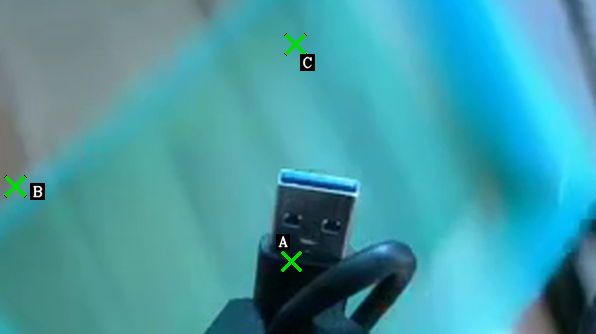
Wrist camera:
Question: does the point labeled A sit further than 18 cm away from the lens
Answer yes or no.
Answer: no

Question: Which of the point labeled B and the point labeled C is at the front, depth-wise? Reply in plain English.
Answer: The point labeled B is closer.

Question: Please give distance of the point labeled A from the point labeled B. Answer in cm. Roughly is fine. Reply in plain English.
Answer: 20 cm or so.

